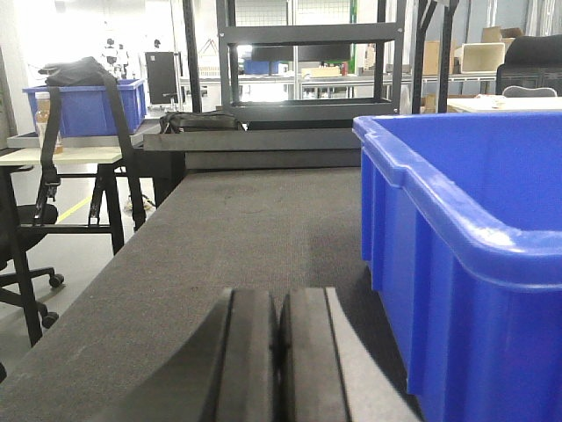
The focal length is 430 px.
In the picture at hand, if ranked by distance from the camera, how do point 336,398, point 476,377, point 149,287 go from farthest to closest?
point 149,287
point 476,377
point 336,398

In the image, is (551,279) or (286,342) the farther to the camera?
(551,279)

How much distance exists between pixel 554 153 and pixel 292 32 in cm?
117.6

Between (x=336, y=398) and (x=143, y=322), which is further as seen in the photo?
(x=143, y=322)

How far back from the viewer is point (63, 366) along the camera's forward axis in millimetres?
369

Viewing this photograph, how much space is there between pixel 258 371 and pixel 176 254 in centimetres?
50.9

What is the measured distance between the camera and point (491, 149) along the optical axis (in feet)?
1.578

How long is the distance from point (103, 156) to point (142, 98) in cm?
40.8

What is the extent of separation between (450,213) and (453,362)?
84mm

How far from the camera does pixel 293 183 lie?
33.31 inches

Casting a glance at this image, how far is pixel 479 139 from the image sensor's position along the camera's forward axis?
0.479 m

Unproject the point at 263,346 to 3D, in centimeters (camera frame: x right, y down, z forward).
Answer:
(-0.1, 2.9, 8.1)

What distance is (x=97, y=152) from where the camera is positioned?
126.4 centimetres

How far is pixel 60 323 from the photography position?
1.407ft

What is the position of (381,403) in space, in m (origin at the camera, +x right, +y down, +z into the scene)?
(0.017, 0.033, 0.068)

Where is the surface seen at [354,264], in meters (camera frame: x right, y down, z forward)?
(0.099, 0.086, 0.517)

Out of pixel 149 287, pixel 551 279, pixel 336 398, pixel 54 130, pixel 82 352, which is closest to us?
pixel 336 398

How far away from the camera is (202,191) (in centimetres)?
82.8

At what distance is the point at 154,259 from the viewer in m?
0.555

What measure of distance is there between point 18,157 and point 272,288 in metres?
1.060

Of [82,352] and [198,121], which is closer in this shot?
[82,352]

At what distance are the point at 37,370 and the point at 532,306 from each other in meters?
0.369

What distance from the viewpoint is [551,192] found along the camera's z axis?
48.9 centimetres
